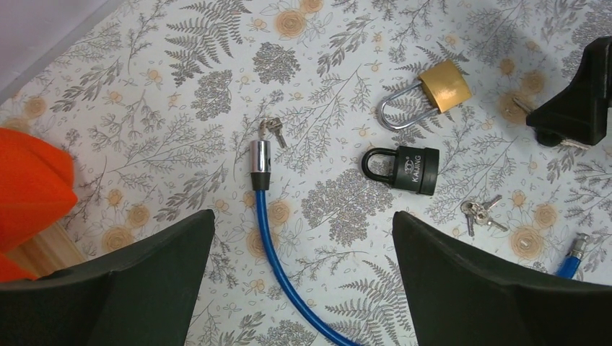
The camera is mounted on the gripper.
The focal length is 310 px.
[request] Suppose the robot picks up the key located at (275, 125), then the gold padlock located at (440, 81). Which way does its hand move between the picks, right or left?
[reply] right
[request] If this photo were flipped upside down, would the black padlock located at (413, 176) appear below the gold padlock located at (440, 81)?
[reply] no
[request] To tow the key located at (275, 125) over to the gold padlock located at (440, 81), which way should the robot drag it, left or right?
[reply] right
